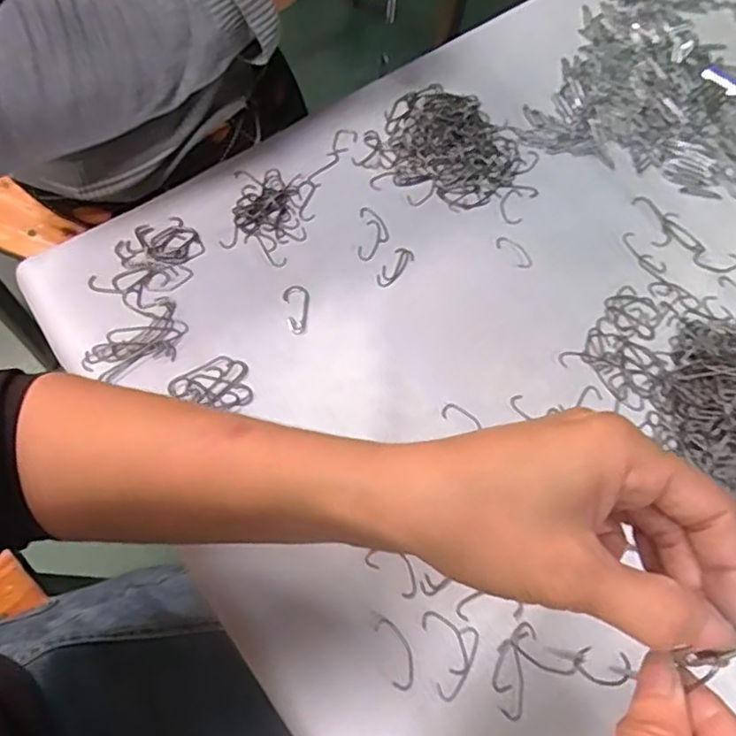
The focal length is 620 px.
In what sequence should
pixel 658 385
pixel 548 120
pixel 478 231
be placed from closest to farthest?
pixel 658 385 < pixel 478 231 < pixel 548 120

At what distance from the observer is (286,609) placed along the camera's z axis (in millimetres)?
356

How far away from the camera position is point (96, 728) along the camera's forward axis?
13.69 inches

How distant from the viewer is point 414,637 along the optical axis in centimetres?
35.8

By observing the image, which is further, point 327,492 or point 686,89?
point 686,89

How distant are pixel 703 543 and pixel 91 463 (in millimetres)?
224

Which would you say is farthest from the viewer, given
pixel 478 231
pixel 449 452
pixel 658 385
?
pixel 478 231

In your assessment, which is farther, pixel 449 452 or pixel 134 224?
pixel 134 224

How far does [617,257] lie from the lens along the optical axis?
18.47 inches

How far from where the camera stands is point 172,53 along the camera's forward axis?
348mm

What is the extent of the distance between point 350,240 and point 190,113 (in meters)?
0.23

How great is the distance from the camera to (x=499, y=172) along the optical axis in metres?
0.50

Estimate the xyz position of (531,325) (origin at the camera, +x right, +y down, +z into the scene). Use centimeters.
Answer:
(11.8, -3.0, 44.5)

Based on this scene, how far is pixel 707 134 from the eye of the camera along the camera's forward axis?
516mm

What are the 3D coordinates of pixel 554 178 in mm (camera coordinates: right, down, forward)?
(151, -154, 499)

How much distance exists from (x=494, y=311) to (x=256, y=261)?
0.18m

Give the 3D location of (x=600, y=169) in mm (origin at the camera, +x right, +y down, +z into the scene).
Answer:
(190, -162, 503)

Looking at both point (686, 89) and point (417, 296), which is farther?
point (686, 89)

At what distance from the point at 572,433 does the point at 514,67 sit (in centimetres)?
45.5

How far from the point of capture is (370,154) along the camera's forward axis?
19.67 inches

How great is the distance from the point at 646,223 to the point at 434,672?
1.194ft

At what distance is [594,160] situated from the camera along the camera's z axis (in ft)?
1.66

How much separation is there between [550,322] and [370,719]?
0.28 m
